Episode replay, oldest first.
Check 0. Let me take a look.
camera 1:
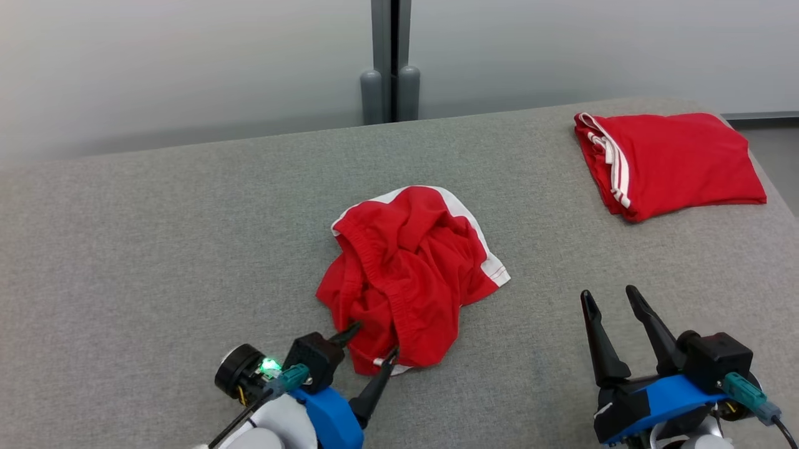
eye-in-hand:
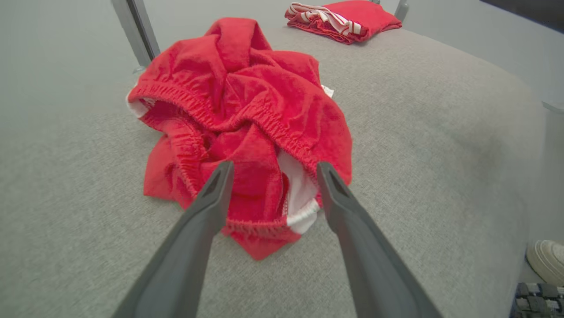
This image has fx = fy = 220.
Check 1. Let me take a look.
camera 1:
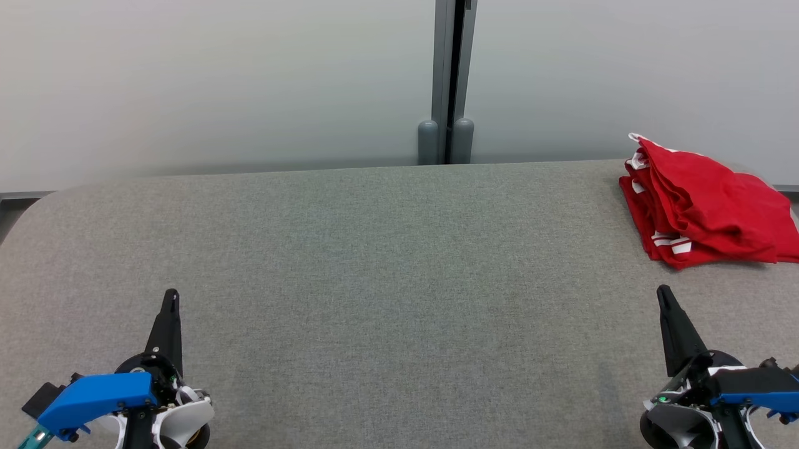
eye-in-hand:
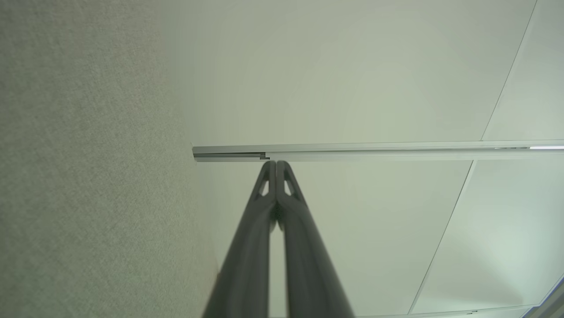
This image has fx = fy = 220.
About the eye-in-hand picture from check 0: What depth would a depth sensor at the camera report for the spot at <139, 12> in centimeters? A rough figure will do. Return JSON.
{"value_cm": 50}
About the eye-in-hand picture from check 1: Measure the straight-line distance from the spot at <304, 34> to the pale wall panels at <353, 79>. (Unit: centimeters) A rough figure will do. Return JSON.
{"value_cm": 19}
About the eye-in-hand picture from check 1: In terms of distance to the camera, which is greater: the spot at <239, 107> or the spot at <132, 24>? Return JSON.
{"value": "spot at <239, 107>"}
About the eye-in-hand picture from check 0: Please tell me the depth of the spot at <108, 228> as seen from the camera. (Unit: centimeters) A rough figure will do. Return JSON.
{"value_cm": 15}
